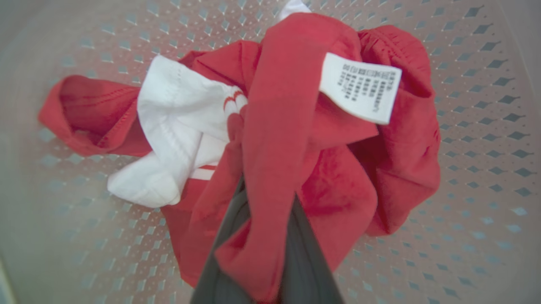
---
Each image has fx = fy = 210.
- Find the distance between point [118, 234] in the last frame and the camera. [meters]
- Around 0.129 m.
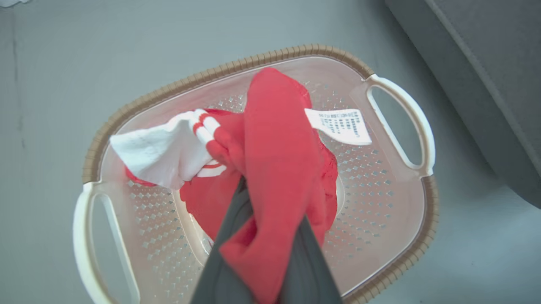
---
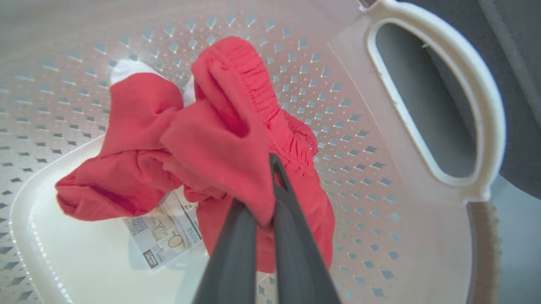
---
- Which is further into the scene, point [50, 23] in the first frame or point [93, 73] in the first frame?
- Point [93, 73] in the first frame.
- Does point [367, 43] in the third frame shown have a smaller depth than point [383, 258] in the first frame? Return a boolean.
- True
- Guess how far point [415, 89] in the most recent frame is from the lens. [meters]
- Around 0.306 m.
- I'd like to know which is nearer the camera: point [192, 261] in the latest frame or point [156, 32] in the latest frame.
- Point [156, 32] in the latest frame.
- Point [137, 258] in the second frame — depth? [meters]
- Around 0.182 m.
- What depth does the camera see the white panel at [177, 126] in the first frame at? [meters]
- Around 0.131 m.
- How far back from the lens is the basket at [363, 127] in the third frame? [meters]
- Around 0.140 m.
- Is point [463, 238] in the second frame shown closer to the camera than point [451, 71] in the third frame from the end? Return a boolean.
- False
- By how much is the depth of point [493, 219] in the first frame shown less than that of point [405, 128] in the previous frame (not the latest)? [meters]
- 0.245 m.
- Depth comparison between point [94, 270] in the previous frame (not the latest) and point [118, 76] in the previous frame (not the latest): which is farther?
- Point [118, 76] in the previous frame (not the latest).
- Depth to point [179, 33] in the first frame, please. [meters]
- Around 0.125 m.
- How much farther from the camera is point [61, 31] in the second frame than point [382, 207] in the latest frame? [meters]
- 0.220 m.
